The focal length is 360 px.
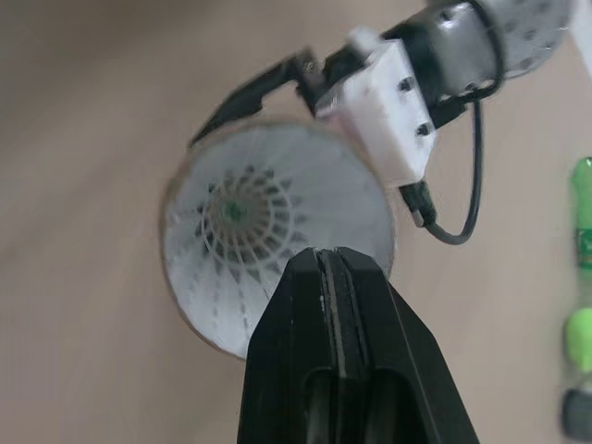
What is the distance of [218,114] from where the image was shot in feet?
0.624

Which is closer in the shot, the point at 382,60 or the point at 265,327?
the point at 265,327

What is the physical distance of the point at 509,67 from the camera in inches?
7.69

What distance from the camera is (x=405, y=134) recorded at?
0.147 m

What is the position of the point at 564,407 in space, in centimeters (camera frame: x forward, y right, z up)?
(44.5, 32.9, -23.1)

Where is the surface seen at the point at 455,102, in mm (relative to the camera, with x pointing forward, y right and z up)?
(206, 89, 67)

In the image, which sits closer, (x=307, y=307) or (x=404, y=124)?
(x=307, y=307)

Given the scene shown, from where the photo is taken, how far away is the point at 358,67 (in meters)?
0.168

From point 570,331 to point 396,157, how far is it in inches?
18.30

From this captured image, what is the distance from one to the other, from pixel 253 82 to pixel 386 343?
0.518 ft

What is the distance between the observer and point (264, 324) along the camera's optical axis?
0.067 meters

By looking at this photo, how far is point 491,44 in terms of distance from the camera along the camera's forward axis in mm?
187

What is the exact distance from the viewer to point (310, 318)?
64mm

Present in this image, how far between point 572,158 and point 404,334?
0.582 metres

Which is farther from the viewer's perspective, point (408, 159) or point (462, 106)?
point (462, 106)

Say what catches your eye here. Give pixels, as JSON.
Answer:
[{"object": "white shuttlecock", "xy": [251, 213]}]

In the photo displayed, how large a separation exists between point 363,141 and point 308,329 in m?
0.098

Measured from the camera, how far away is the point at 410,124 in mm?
152
